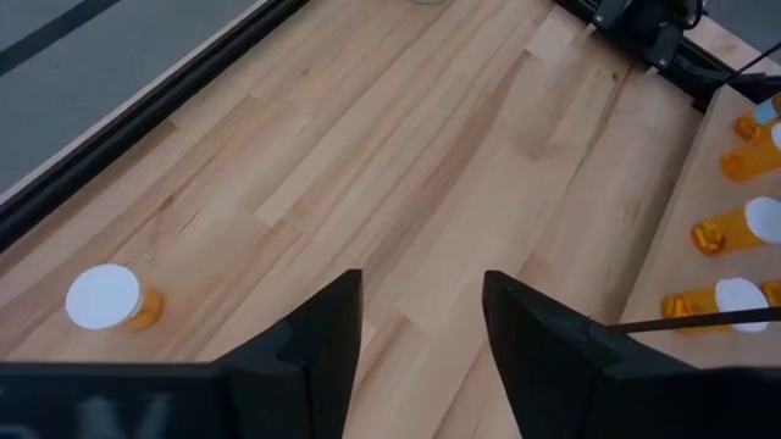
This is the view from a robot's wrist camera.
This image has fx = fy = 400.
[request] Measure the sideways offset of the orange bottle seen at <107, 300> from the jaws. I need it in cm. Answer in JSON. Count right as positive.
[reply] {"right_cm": -20.9}
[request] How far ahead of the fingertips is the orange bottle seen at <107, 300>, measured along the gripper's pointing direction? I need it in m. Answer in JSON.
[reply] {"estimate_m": 0.140}
